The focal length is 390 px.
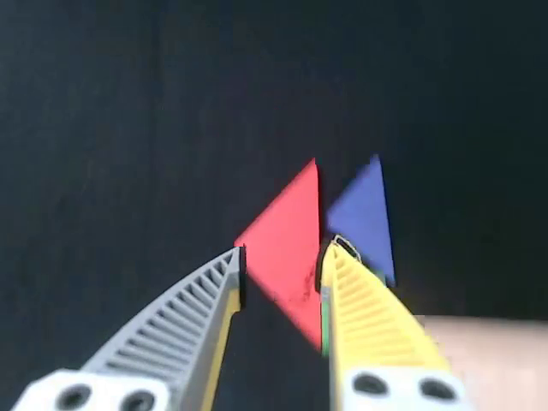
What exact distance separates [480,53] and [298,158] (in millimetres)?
125

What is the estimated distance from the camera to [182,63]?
0.244 m

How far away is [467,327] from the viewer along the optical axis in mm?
203

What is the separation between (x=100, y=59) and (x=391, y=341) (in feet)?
0.791

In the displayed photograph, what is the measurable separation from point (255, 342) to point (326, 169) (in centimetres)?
10.4

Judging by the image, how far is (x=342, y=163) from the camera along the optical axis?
0.738 ft

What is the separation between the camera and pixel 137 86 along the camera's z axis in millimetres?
243

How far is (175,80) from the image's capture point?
0.796 ft

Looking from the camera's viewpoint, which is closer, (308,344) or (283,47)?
(308,344)

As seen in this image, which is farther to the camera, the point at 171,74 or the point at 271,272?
the point at 171,74

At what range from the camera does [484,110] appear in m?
0.224

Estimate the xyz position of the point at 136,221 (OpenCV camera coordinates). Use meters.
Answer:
(-0.074, 0.012, 0.224)

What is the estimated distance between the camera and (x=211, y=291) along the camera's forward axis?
0.107 metres

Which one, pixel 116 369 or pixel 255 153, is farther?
pixel 255 153

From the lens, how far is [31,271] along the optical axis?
223mm

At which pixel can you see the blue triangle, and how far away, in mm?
[364, 215], 216 mm

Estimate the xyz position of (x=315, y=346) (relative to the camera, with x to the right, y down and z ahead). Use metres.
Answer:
(0.027, 0.077, 0.206)

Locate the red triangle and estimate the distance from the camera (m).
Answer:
(287, 239), 0.217 m

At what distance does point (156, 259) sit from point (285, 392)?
0.326 ft
